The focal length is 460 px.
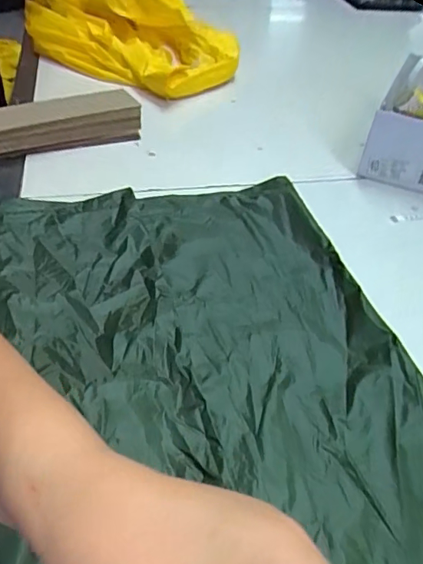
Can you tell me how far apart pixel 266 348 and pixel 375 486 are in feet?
0.681

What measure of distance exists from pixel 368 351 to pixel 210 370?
0.674ft

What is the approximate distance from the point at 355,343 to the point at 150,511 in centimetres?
50.4

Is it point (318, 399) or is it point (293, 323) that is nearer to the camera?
point (318, 399)

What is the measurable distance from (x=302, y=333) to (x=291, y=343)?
2.6cm

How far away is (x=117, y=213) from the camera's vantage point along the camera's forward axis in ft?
2.522

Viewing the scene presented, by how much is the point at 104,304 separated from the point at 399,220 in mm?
573

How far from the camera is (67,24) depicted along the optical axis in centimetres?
125.3

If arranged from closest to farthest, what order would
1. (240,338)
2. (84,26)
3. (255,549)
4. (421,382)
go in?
(255,549), (421,382), (240,338), (84,26)

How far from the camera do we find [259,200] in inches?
33.54

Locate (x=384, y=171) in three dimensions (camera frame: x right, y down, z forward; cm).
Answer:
(34.3, -21.1, 95.2)

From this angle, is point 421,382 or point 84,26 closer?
point 421,382

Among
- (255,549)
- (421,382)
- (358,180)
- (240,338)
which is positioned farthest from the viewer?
(358,180)

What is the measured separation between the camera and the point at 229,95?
1.299 metres

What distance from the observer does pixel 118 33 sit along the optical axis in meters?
1.436

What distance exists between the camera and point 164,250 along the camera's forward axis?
71.8 cm

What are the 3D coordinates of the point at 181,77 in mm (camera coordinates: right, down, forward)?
(-72, -487, 1204)

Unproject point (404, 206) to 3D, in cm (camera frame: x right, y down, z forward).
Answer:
(36.5, -13.6, 89.3)

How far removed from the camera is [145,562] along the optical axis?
0.378ft

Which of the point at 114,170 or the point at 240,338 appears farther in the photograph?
the point at 114,170

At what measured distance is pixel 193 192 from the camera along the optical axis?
0.892 m

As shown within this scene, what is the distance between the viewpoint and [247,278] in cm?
68.5

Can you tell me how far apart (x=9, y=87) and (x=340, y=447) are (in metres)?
2.096
